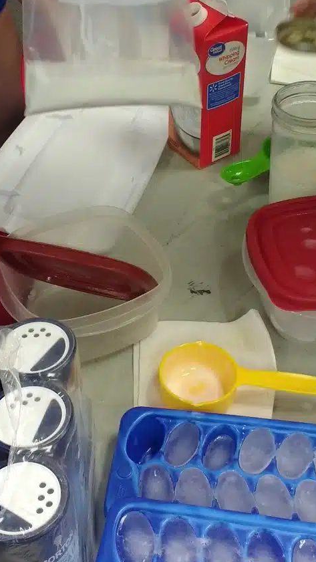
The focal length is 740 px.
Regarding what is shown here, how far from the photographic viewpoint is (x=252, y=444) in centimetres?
54

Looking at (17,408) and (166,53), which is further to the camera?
(166,53)

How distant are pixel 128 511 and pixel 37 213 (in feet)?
1.20

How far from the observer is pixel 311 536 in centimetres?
45

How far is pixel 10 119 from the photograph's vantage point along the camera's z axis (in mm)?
1004

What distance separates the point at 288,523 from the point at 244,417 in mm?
101

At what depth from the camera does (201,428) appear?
0.54m

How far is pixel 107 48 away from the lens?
2.30ft

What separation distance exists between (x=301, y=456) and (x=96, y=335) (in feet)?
0.62

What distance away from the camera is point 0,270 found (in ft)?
2.11

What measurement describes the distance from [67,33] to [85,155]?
6.2 inches

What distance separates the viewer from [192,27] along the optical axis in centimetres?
71

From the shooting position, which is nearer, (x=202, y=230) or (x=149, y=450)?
(x=149, y=450)

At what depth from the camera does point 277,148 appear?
2.45 ft

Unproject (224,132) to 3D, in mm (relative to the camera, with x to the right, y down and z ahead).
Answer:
(73, -164, 804)

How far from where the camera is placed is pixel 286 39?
0.94 m

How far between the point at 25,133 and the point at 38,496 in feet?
1.75

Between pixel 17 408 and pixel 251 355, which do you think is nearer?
pixel 17 408

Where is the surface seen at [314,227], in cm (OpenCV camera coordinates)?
(14, -5, 68)

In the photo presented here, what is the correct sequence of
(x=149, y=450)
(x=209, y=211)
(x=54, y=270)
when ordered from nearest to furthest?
(x=149, y=450), (x=54, y=270), (x=209, y=211)

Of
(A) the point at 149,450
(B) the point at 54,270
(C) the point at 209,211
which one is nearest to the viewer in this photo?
(A) the point at 149,450

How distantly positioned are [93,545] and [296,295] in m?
0.25

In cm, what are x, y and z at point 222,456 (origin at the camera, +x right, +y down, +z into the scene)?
(5, 12, 53)
